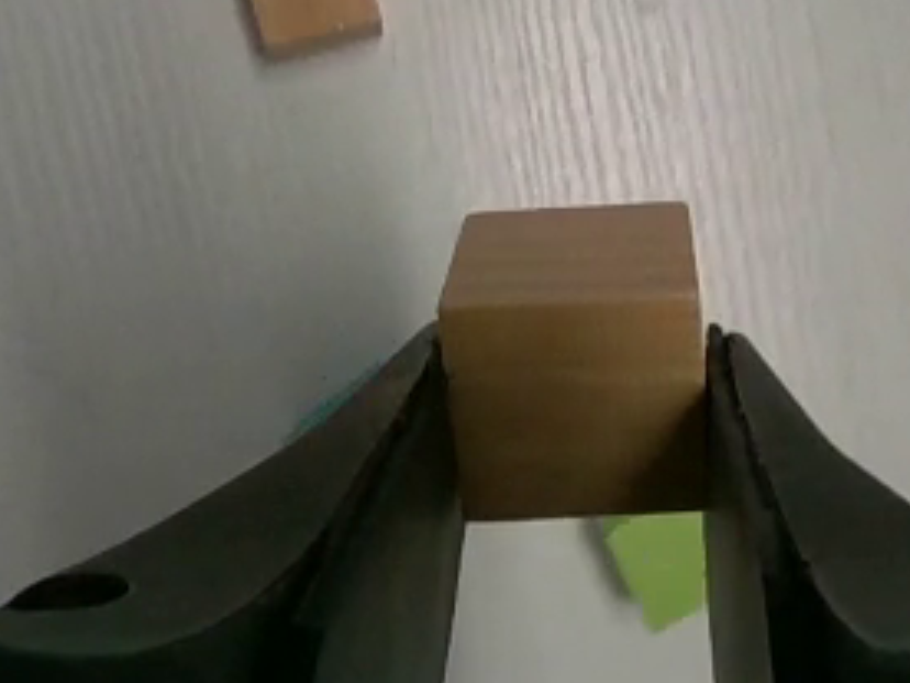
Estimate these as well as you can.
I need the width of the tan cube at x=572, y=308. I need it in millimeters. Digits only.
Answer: 26
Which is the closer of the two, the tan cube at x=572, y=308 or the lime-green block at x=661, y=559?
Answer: tan cube
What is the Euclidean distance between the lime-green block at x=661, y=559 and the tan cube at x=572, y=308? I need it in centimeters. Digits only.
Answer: 17.0
